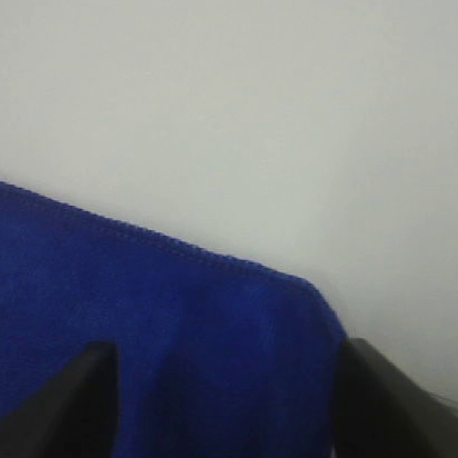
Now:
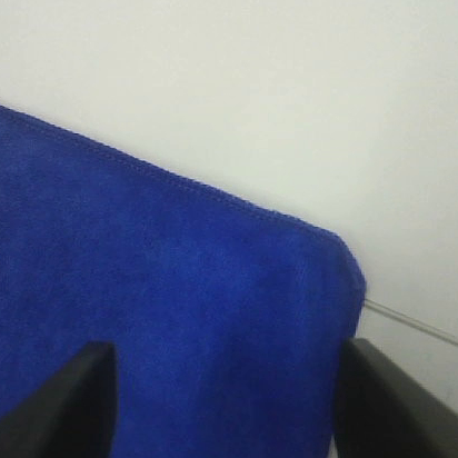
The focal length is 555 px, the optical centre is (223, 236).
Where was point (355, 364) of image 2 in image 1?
on the gripper
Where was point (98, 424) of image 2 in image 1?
on the gripper
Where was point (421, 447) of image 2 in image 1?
on the gripper
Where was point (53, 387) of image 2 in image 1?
on the gripper
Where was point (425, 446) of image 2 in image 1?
on the gripper
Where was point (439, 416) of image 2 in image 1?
on the gripper
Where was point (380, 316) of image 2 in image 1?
hidden
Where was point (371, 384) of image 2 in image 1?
on the gripper
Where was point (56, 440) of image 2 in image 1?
on the gripper
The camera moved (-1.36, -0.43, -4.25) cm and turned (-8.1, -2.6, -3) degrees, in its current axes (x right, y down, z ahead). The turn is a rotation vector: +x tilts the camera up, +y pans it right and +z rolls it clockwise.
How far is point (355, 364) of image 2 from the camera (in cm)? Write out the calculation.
Match in image 1: it moves with the camera, so can't triangulate
Depth by eye: about 10.6 cm
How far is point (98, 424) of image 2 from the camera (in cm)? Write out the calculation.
Match in image 1: it moves with the camera, so can't triangulate
Depth by eye: about 10.4 cm
